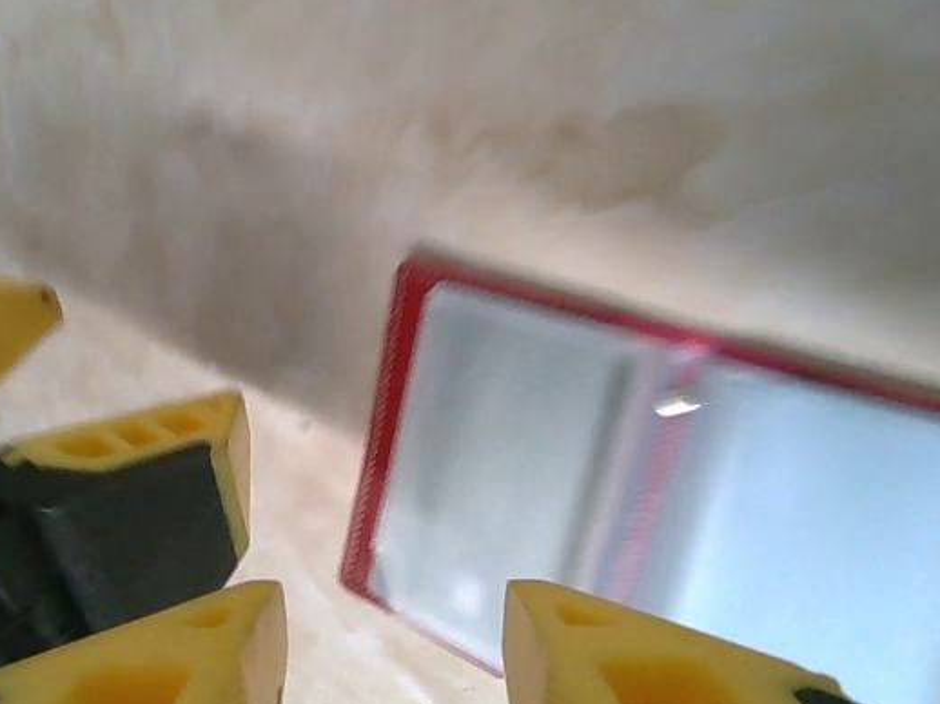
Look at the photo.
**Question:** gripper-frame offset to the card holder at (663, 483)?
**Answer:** Right by 2.6 inches; down by 1.2 inches; forward by 2.7 inches.

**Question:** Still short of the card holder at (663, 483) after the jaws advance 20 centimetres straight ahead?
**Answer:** No.

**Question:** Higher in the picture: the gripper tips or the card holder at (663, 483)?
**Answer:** The card holder at (663, 483).

